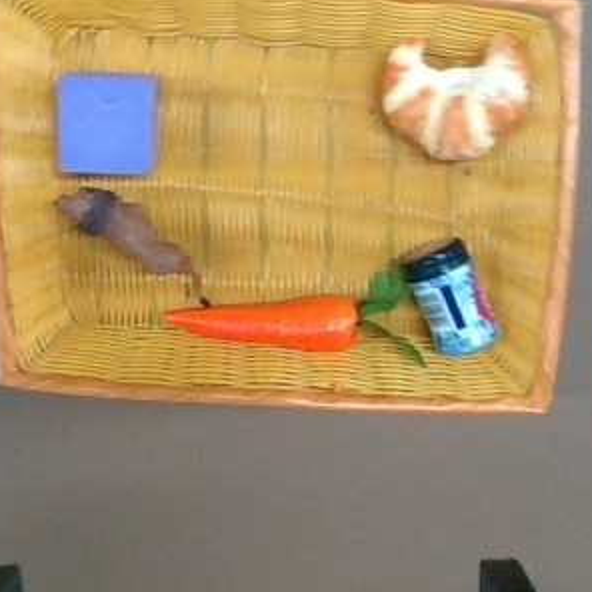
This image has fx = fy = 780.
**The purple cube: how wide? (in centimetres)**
I'd say 6.2 cm.

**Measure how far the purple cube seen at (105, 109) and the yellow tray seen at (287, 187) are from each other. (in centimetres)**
roughly 14.5 cm

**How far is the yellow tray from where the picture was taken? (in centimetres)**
Estimated at 57.9 cm.

